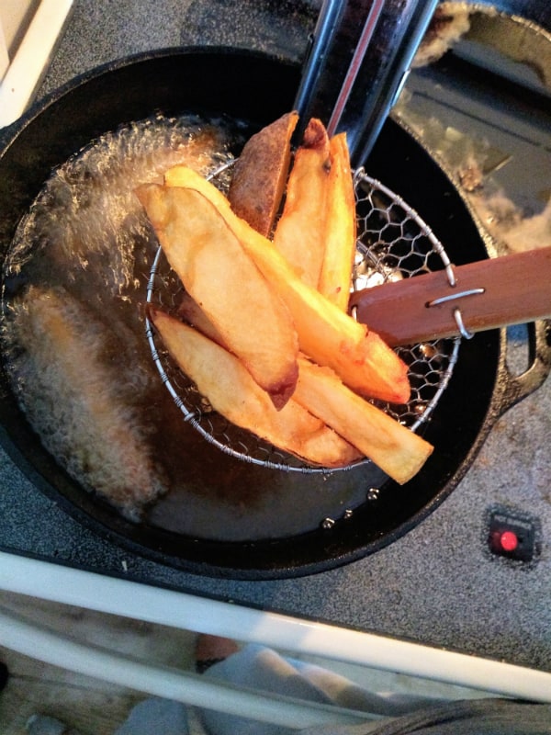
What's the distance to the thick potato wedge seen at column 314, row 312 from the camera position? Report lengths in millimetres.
251 mm

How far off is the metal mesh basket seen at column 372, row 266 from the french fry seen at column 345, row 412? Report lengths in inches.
4.1 in

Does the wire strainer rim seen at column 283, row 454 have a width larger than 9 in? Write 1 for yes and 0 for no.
0

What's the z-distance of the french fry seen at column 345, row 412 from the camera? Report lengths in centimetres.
25.8 cm

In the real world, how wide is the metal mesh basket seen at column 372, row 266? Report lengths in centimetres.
13.5 cm

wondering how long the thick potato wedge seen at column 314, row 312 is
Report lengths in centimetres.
11.0 cm

